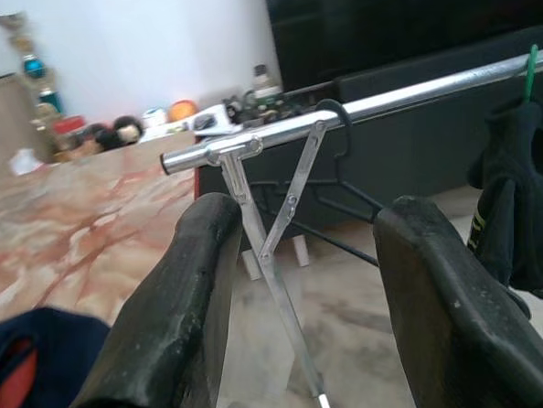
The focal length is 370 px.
Q: What's the distance to the spot at pixel (84, 124) from the camera position (mm)? No need to be exact. Return JSON.
A: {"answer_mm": 1147}
Q: Guess how far the spot at pixel (414, 205) is from the lens. Measure in mm. No need to be exact. Return JSON.
A: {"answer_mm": 93}
Q: In three-dimensional space, how far apart are the spot at pixel (354, 374) and the spot at pixel (64, 396) (mm)? No need to be exact. Return JSON.
A: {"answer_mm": 941}
Q: Find the depth of the spot at pixel (354, 374). Measure in mm. No need to be exact. Return JSON.
A: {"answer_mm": 997}
